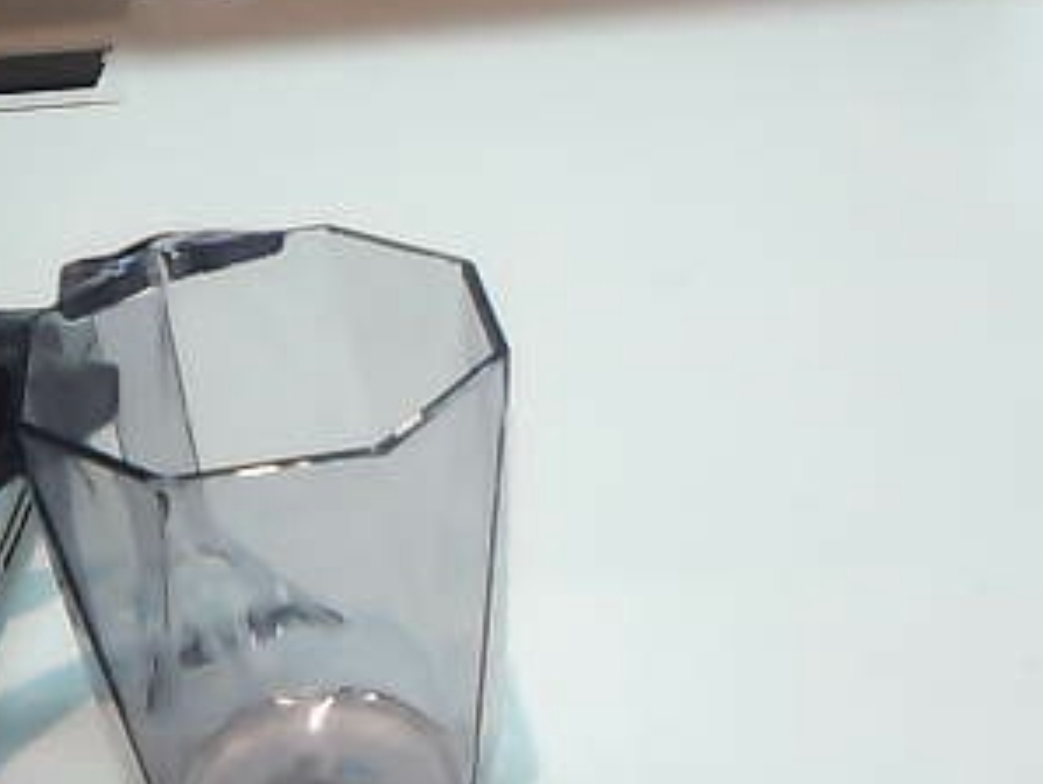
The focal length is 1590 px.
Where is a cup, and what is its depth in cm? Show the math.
Location: (215, 572)
Endpoints: (61, 577), (491, 577)
Size in pixels = 491 - 61 = 430 px
Physical size: about 7.1 cm
Depth = focal length * physical size / size in pixels = 1590 * 7.1 / 430 = 26.3 cm
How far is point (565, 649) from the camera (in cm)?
33.6
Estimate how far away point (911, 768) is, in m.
0.299
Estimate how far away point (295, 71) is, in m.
0.651
